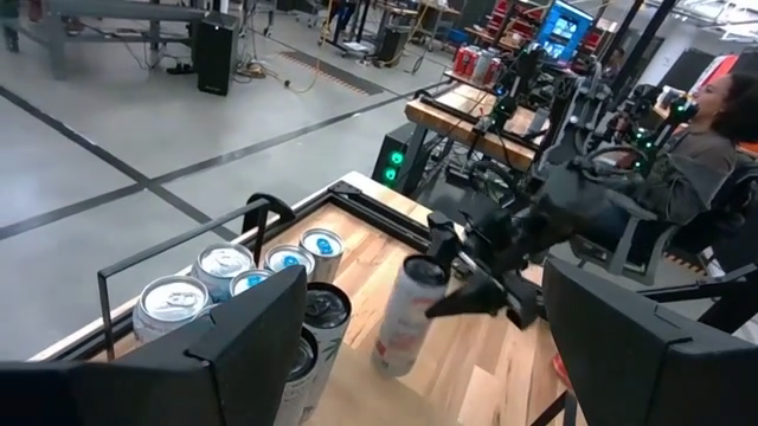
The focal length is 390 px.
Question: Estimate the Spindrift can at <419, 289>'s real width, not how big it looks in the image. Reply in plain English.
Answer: For the Spindrift can at <419, 289>, the width is 5.4 centimeters.

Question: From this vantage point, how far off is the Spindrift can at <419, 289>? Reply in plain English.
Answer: By my estimate, the Spindrift can at <419, 289> is 41.3 centimeters from the camera.

